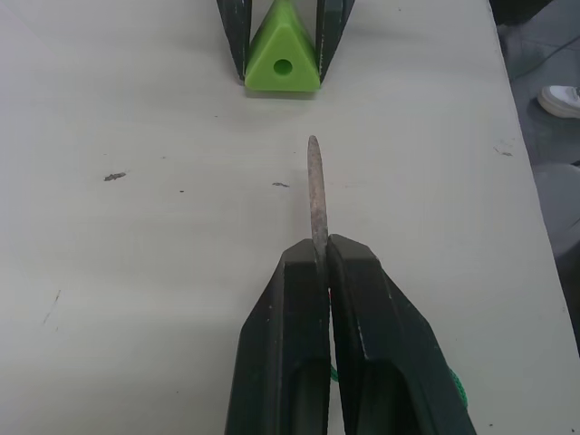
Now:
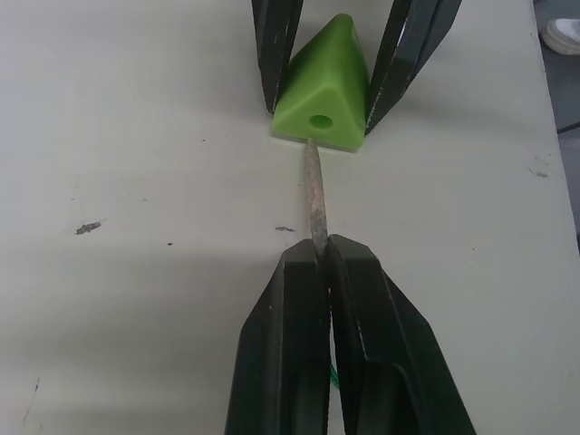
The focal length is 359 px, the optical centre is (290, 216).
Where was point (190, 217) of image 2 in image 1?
[200, 172]
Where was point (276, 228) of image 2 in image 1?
[273, 184]
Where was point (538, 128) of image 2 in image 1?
[502, 119]
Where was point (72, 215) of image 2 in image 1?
[102, 167]
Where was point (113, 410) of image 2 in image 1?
[121, 320]
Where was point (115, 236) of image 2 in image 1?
[136, 184]
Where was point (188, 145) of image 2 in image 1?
[203, 120]
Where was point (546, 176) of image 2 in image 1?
[510, 155]
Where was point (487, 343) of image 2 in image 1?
[459, 284]
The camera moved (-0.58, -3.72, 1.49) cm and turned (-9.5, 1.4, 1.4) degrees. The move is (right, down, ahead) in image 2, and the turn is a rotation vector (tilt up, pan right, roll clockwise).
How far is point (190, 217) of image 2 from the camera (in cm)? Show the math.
Match in image 1: (200, 172)
Lens distortion: small
With the camera's turn undone = (200, 172) rotated by (9.5, -1.4, -1.4) degrees = (185, 112)
Shift in y = 112 − 217 = -105 px
Pixels from centre = 112 − 216 = -104 px
Depth = (focal length × move down − pixels from centre × move ahead) ÷ shift = (359 × (-3.72) − (-104) × 1.49) ÷ (-105) = (-1335.48 − (-154.96)) ÷ (-105) = -1180.52 ÷ (-105) = 11.2 cm
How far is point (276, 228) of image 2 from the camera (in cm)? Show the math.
Match in image 1: (273, 184)
Lens distortion: small
With the camera's turn undone = (273, 184) rotated by (9.5, -1.4, -1.4) degrees = (262, 123)
Shift in y = 123 − 228 = -105 px
Pixels from centre = 123 − 216 = -93 px
Depth = (focal length × move down − pixels from centre × move ahead) ÷ shift = (359 × (-3.72) − (-93) × 1.49) ÷ (-105) = (-1335.48 − (-138.57)) ÷ (-105) = -1196.91 ÷ (-105) = 11.4 cm
